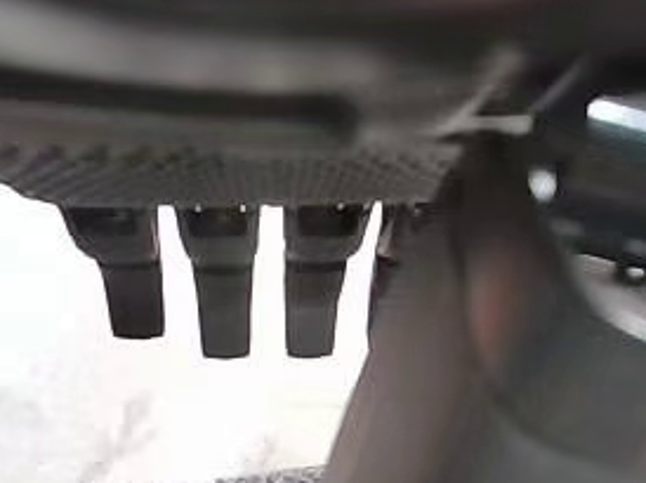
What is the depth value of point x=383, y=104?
6.2 centimeters.
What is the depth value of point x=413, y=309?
7.9 centimeters.
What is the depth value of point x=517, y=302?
6.5 centimeters.
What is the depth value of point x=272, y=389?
65.0 centimeters.
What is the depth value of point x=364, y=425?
9.1 centimeters.
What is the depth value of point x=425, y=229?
7.9 centimeters.
